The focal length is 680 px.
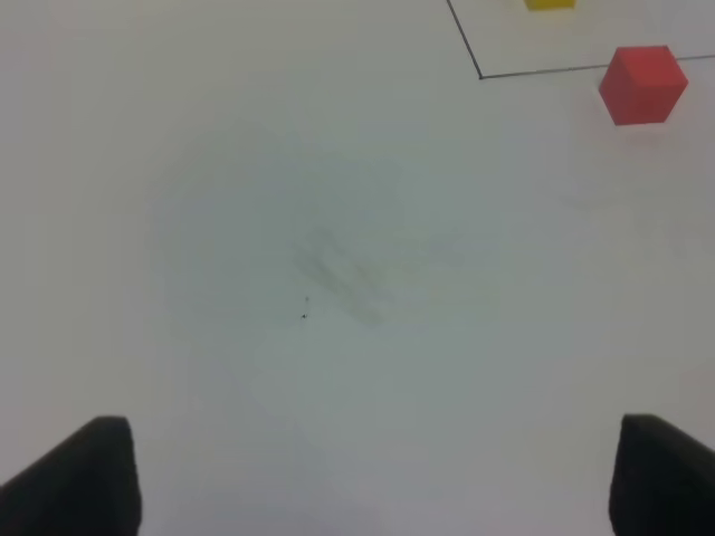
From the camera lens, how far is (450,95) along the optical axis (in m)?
0.51

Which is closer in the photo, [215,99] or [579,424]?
[579,424]

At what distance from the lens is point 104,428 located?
0.11 meters

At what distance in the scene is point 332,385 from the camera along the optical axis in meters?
0.37

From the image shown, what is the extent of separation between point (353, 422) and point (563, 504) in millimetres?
114

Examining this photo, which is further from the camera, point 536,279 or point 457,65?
point 457,65

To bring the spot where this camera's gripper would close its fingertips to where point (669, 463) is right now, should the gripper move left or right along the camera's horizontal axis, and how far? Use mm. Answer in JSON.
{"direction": "right", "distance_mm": 44}

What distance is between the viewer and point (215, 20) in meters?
0.53

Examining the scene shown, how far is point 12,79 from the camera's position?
0.48 meters

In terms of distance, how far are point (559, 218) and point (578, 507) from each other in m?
0.19

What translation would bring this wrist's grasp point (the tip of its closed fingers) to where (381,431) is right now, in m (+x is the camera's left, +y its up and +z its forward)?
(-0.006, -0.055, 0.237)

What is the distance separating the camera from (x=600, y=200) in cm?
45.8

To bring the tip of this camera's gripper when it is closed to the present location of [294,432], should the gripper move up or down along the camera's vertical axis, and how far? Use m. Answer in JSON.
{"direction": "down", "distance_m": 0.054}

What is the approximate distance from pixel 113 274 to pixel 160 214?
4.9cm

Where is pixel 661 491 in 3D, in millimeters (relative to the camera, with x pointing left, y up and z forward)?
(-44, -32, 101)

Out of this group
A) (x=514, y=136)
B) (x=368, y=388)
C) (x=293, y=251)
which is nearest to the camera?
(x=368, y=388)

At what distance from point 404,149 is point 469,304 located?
0.423 ft

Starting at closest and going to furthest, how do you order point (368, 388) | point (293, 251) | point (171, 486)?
point (171, 486)
point (368, 388)
point (293, 251)

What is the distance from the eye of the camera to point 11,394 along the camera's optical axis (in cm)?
35.9

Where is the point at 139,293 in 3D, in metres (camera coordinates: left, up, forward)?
(0.131, -0.012, 0.397)

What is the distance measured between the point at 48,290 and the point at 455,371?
23.8 cm

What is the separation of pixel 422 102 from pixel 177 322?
24.2 centimetres

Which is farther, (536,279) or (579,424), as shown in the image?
(536,279)

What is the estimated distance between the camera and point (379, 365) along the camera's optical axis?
1.253 feet

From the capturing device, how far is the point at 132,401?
361mm

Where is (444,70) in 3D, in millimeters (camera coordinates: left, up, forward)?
(-61, 154, 519)

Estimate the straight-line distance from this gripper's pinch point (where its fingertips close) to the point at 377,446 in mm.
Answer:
240
